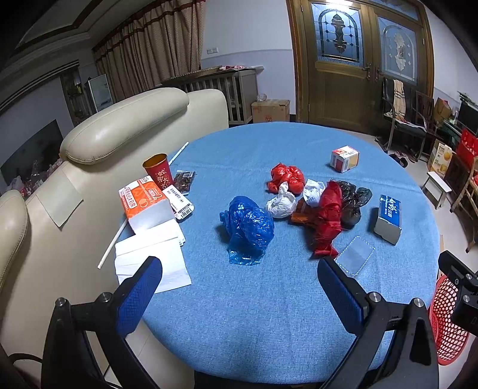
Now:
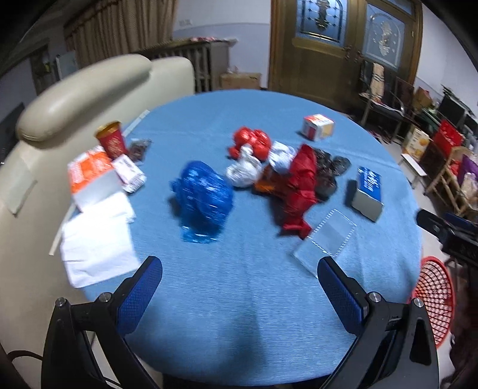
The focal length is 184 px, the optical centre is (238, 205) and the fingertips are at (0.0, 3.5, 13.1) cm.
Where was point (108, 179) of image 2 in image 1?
[161, 208]
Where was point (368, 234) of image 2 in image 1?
[388, 256]
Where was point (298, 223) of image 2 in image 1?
[326, 249]
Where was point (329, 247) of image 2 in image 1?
[352, 268]
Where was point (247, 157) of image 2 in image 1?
[285, 193]
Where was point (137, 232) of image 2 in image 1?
[188, 254]
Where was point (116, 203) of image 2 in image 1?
[169, 229]
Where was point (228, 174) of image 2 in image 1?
[268, 208]
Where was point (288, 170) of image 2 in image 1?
[318, 204]
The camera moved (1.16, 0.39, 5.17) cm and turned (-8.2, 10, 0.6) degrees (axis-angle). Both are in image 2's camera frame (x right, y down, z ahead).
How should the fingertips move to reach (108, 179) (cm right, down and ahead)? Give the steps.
In image 1: (161, 208)
Lens distortion: too large to triangulate
Depth ≈ 23.8 cm
Right of the camera ≈ -20.9 cm
Down from the camera ≈ -4.1 cm
Offset = (right, down, depth) − fingertips = (-20.9, -4.1, 23.8) − (0.0, 3.5, 13.1) = (-20.9, -7.6, 10.7) cm
Between the fingers? no
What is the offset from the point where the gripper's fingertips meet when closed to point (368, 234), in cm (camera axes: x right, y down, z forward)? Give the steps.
In image 1: (388, 256)
Lens distortion: too large to triangulate
Depth ≈ 24.2 cm
Right of the camera ≈ 21.2 cm
Down from the camera ≈ 4.7 cm
Offset = (right, down, depth) − fingertips = (21.2, 4.7, 24.2) − (0.0, 3.5, 13.1) = (21.2, 1.2, 11.1) cm
Between the fingers? no
